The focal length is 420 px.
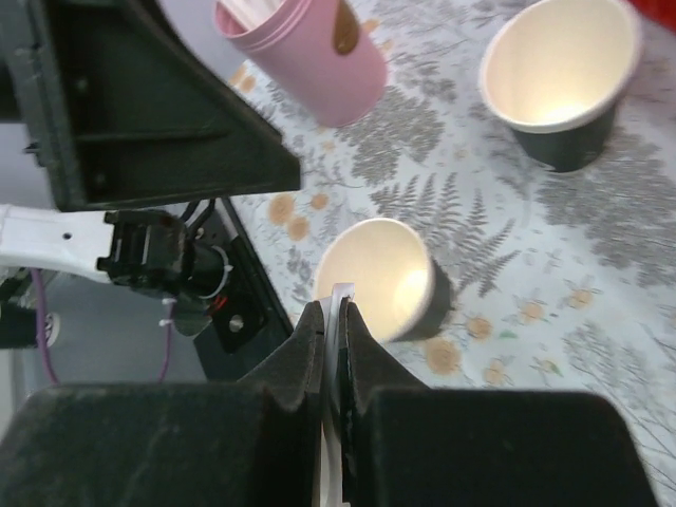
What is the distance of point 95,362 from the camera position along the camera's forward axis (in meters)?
0.634

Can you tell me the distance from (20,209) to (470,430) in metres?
0.460

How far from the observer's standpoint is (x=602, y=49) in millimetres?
244

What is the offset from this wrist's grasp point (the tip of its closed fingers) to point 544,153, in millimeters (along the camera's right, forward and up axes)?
(148, 144, 94)

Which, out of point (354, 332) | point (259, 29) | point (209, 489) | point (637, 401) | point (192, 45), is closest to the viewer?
point (209, 489)

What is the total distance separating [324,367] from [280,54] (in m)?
0.349

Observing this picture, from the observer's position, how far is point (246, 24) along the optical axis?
40.1 centimetres

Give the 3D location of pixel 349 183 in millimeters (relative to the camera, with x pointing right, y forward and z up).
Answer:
(12, 450, 81)

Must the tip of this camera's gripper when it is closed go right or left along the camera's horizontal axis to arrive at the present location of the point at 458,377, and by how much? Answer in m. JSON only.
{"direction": "right", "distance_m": 0.100}

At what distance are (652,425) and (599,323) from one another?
0.070 m

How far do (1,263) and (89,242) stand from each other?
0.075 m

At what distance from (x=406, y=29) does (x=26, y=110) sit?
433 millimetres

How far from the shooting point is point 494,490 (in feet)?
0.096

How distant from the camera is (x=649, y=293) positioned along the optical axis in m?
0.285

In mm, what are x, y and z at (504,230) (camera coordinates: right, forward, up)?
(140, 348, 23)

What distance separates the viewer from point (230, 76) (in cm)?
64.9

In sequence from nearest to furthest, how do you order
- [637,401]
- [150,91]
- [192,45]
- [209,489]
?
[209,489]
[150,91]
[637,401]
[192,45]

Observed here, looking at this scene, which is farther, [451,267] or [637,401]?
[451,267]

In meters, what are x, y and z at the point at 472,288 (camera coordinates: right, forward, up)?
(0.114, 0.351, -0.026)

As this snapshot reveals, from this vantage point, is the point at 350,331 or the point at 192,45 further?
the point at 192,45

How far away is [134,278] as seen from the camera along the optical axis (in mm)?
399

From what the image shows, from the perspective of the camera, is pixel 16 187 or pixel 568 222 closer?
pixel 568 222

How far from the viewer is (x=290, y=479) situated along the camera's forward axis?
5.4 cm

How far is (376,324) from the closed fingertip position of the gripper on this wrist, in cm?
21.0

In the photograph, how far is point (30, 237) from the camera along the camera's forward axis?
368 mm

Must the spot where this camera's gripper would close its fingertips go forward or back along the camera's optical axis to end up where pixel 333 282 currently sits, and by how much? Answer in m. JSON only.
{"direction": "forward", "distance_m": 0.163}

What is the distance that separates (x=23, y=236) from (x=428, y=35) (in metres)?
0.442
